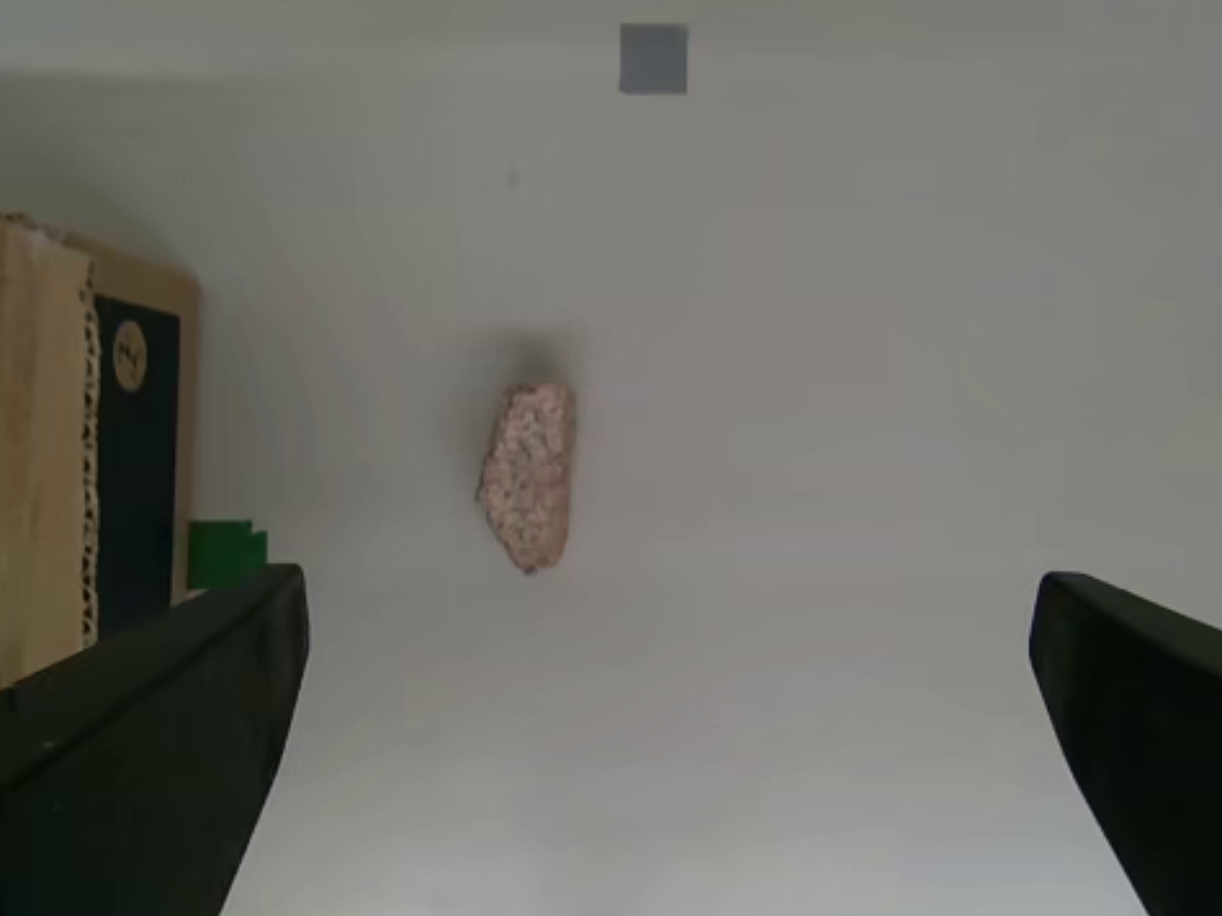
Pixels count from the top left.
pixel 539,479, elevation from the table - 32 millimeters
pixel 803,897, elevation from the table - 0 millimeters
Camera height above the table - 369 millimeters
